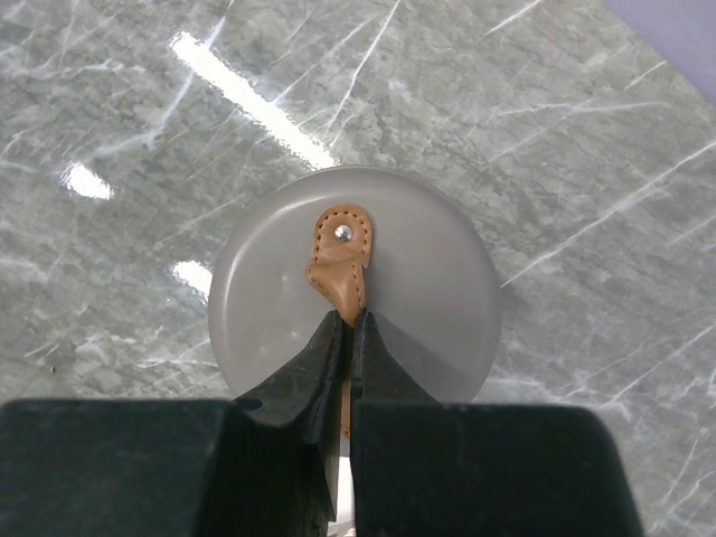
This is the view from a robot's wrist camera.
Prompt: How far apart, point to point, are point (371, 308) and point (476, 64), in metres? Digits only.
Response: 0.220

Prompt: What depth would a depth sensor at the camera report for point (299, 118), in metres? Digits only.
Response: 0.301

Prompt: Measure how much further back point (114, 340) is relative to point (425, 323). Report lengths in metres. Digits only.
Response: 0.174

Prompt: In this image, is point (371, 308) over 0.08 m away from the camera?
Response: yes

Prompt: Depth of point (189, 99) from the viewer, in metres? Digits only.
Response: 0.301

